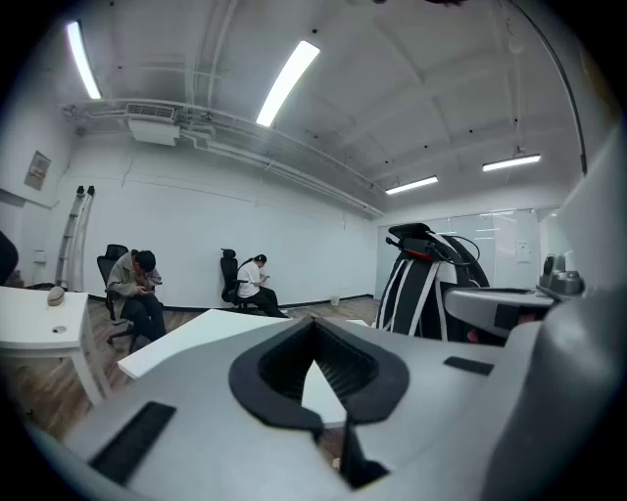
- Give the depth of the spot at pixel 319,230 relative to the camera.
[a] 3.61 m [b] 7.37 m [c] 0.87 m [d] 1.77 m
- [a]
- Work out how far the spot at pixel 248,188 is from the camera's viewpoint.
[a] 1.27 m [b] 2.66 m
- [b]
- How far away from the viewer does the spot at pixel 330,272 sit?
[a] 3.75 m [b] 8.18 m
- [a]
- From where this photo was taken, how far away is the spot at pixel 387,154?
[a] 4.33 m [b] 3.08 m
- [b]
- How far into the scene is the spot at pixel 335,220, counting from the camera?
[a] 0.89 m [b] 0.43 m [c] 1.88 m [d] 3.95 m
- [d]
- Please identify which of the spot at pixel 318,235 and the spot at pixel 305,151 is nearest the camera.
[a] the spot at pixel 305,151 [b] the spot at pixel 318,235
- [a]
